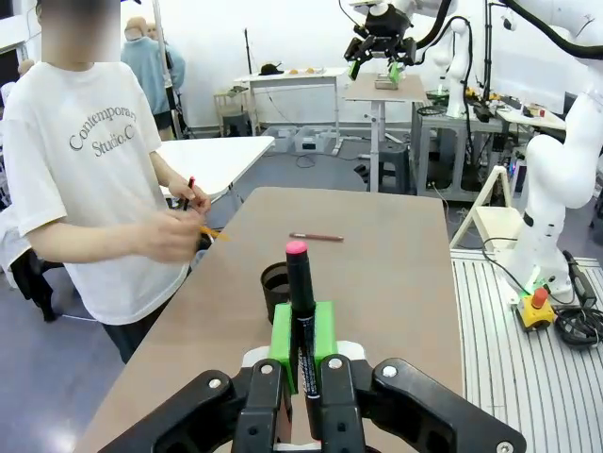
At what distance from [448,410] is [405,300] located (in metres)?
0.622

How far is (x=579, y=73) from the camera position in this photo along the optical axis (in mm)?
2824

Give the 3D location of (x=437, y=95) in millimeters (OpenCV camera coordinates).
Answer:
(1194, -1231, 2733)

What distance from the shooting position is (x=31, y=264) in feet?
5.458

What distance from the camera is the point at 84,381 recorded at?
1.512m

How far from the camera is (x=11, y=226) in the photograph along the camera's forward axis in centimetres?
152.0

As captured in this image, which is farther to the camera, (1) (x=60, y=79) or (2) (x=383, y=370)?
(1) (x=60, y=79)

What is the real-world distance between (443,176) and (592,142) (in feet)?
6.961

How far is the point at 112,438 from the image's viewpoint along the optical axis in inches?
17.12

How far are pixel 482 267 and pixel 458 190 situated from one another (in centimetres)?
175.9

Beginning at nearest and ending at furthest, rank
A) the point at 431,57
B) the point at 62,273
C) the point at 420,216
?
the point at 420,216 < the point at 62,273 < the point at 431,57

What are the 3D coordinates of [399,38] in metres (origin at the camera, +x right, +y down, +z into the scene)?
(0.194, -0.399, 0.603)

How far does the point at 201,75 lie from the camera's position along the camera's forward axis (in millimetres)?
4376

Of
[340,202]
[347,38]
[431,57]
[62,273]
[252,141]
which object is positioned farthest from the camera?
[347,38]

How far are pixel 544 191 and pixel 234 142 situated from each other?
1.317 metres

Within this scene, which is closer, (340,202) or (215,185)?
(340,202)

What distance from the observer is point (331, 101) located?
418.0 cm

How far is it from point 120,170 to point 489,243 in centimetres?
112.1

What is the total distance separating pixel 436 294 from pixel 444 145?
2489 mm

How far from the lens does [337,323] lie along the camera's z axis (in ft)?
2.090

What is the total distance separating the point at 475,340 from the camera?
71.4cm

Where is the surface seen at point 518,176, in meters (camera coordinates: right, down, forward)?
(1.752, -0.462, 2.389)

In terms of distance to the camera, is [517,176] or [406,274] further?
[517,176]
